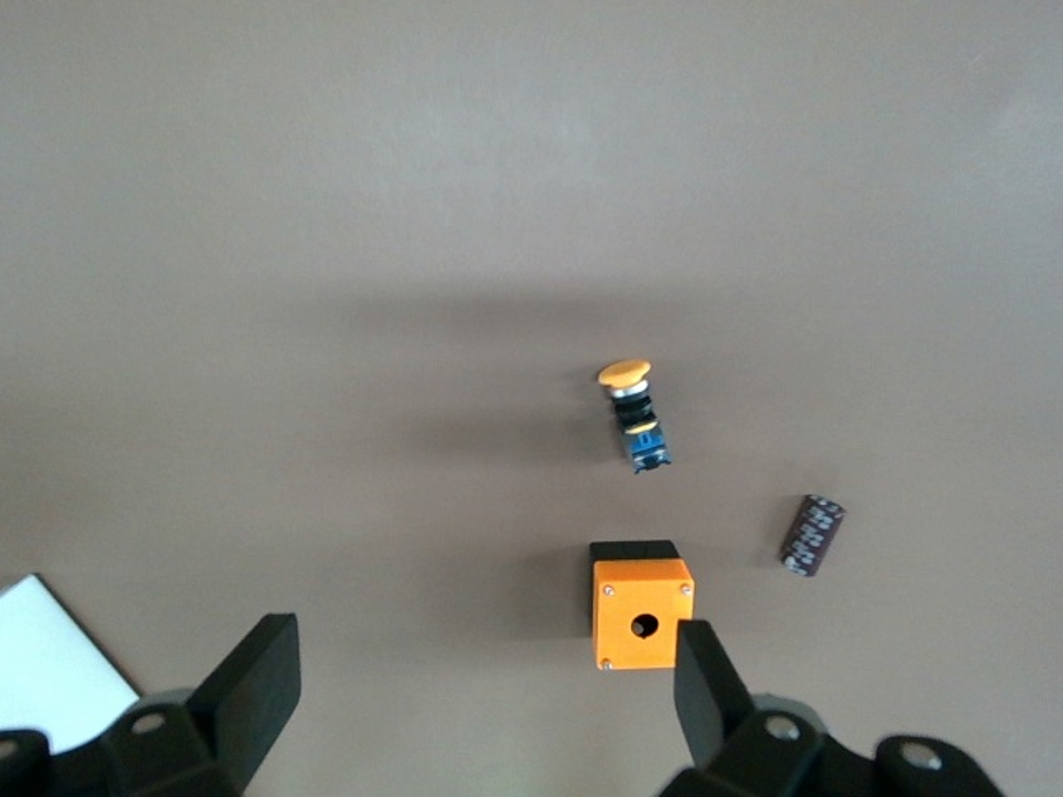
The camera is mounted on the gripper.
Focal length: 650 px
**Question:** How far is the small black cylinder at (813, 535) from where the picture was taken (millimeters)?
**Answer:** 515 mm

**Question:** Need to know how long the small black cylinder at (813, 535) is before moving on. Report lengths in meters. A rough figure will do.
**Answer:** 0.07 m

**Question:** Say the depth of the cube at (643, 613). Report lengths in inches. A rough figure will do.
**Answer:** 20 in

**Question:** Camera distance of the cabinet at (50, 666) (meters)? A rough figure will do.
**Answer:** 0.50 m

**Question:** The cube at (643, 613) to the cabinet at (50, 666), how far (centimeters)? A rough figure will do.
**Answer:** 47 cm

